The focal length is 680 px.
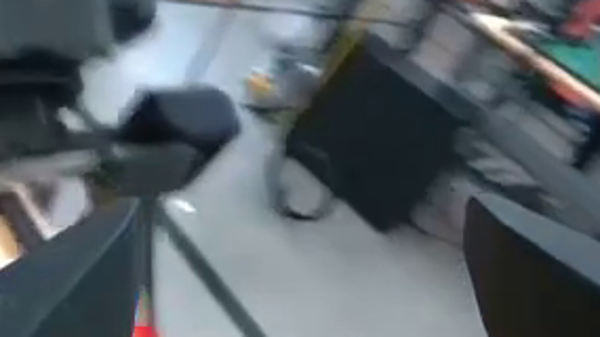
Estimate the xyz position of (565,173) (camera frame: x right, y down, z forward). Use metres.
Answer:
(0.959, 0.013, 2.572)

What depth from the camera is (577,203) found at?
2545mm

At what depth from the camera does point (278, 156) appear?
269.3 centimetres

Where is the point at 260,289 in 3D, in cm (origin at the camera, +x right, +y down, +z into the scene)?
(-12.6, 36.2, 211.0)

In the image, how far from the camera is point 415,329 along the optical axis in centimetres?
232.7

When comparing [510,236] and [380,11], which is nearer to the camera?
[510,236]

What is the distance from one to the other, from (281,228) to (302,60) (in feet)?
4.308

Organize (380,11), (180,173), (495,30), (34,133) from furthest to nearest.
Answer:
(380,11)
(495,30)
(180,173)
(34,133)

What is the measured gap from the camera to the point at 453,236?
287.5 centimetres

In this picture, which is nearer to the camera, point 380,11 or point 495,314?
point 495,314

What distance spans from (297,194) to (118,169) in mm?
2350

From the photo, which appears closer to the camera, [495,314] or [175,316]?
[495,314]

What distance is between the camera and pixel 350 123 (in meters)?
2.610

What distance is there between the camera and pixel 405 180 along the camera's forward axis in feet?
8.510

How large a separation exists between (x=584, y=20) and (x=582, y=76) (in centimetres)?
49.4

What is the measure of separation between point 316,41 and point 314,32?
19.0cm

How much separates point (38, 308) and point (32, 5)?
0.465ft

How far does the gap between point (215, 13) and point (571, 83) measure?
2.011 m

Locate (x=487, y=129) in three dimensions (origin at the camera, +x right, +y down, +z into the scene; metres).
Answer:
(0.728, -0.159, 2.736)

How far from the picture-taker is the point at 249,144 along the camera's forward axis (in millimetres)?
2791

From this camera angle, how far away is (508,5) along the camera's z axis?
10.180 feet

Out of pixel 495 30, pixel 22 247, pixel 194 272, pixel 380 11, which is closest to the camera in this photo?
pixel 22 247

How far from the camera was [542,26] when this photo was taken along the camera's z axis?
115.82 inches
